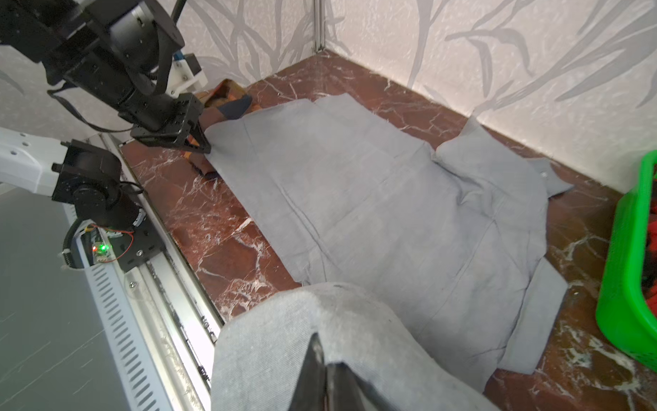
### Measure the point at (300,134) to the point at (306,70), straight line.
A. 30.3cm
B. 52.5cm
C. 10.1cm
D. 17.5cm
A. 30.3cm

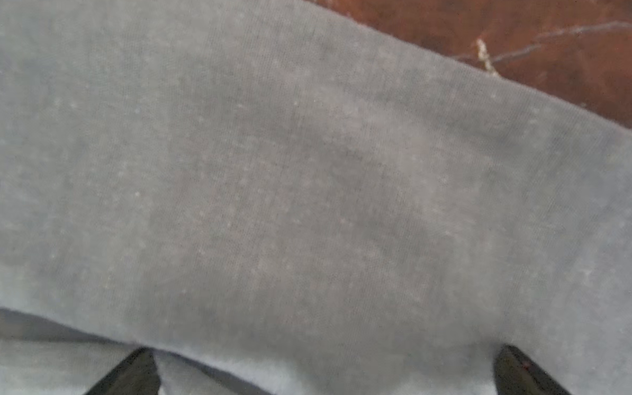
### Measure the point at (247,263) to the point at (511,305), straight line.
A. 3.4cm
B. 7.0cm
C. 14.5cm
B. 7.0cm

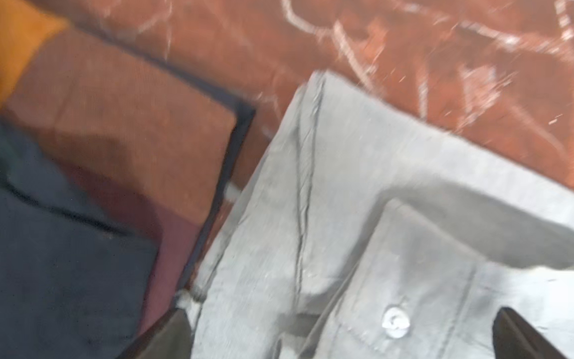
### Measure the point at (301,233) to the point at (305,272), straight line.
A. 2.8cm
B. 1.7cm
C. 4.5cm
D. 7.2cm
B. 1.7cm

